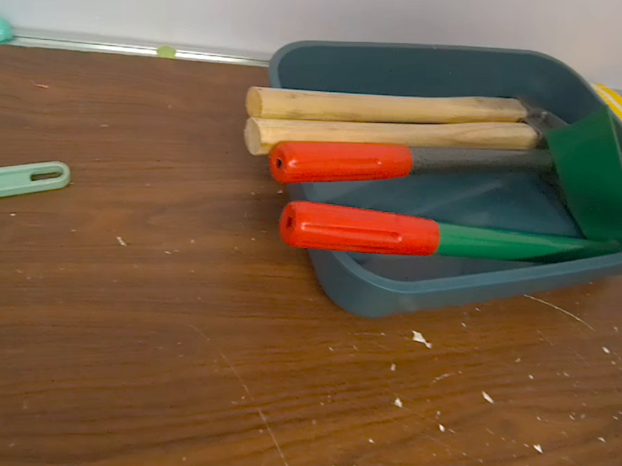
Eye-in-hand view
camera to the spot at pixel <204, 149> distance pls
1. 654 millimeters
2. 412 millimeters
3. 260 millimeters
2. 412 millimeters
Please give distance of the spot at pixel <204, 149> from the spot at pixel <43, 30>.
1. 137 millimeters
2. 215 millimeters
2. 215 millimeters
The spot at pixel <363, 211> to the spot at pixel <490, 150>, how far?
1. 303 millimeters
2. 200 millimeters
2. 200 millimeters
